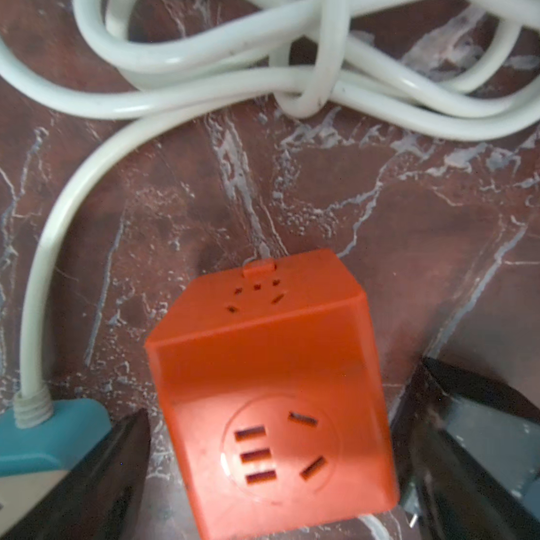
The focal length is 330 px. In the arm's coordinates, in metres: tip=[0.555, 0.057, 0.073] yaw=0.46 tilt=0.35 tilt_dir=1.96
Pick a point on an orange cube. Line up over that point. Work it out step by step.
Orange cube: at (270, 352)
Spot straight below the gripper: (277, 431)
Offset right in the picture ≈ -0.001 m
Offset up in the picture ≈ 0.026 m
Picture right, in the arm's axes = (cos(yaw), sin(yaw)) = (cos(0.46), sin(0.46)) = (0.896, 0.444)
Picture up, in the arm's axes = (-sin(yaw), cos(yaw)) = (-0.444, 0.896)
Move = offset right * picture right + offset up * picture up = -0.001 * (0.896, 0.444) + 0.026 * (-0.444, 0.896) = (-0.012, 0.023) m
Goal = tip + move = (0.555, 0.057) + (-0.012, 0.023) = (0.543, 0.080) m
Distance to move = sqrt((-0.012)^2 + 0.023^2) = 0.026 m
Lined up already (within 0.02 m)? 0.026 >= 0.02, so no
